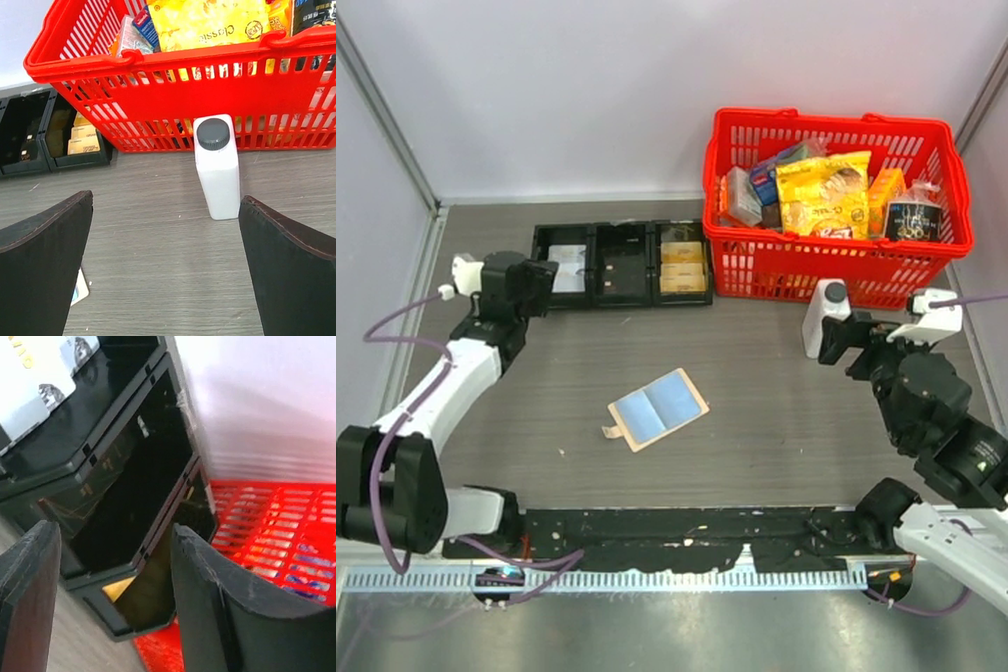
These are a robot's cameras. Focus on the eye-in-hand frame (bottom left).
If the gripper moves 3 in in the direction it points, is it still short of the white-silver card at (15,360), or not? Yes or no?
yes
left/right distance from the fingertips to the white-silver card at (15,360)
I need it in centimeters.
6.6 cm left, roughly.
